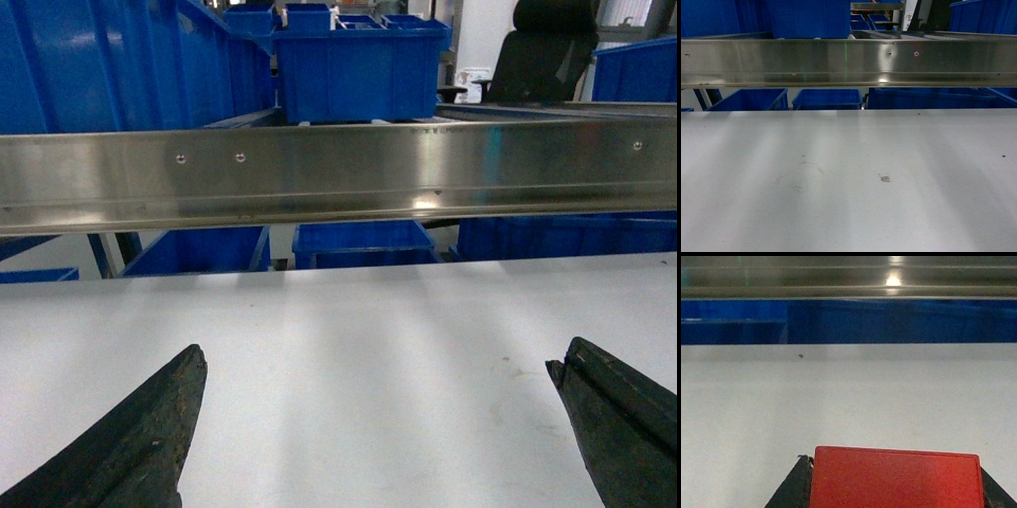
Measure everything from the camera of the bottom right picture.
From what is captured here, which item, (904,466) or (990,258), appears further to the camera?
(990,258)

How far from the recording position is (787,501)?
3.05 inches

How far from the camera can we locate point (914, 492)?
0.262ft

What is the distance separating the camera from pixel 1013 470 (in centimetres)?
34.7

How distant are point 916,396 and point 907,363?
0.058 meters

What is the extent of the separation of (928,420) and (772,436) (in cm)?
14.7

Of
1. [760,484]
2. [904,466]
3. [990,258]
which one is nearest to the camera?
[904,466]

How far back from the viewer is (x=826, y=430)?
38.5 cm

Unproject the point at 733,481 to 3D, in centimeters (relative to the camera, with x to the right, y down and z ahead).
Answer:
(-9.5, 8.2, 33.9)

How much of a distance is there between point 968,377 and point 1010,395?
0.154 ft

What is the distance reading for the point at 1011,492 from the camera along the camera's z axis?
1.078 ft

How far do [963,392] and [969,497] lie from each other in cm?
36.1

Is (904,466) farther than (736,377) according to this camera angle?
No

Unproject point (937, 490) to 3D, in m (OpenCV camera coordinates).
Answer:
(0.017, 0.021, 0.080)

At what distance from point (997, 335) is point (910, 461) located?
72.6 centimetres

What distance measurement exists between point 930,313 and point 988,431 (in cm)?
39.5

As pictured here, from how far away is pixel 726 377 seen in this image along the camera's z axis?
0.447 m

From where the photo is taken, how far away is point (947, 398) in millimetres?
420

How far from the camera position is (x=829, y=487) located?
8.0 centimetres

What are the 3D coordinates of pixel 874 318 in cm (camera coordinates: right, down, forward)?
(4.5, -11.5, 74.5)

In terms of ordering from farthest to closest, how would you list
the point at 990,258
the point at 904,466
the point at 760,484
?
the point at 990,258, the point at 760,484, the point at 904,466

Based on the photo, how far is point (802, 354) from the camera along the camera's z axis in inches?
18.94
